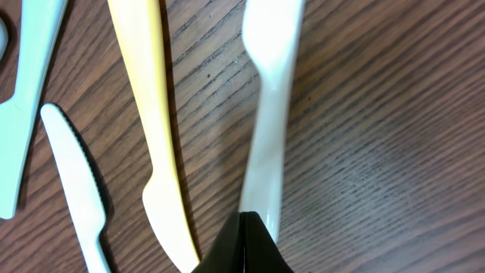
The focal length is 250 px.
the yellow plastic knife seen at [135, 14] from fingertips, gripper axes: 4.4cm left, 7.5cm up, 4.2cm forward
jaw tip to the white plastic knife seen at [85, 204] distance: 9.9cm
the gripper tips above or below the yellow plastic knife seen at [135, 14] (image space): below
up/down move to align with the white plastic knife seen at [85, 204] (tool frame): 2.3cm down
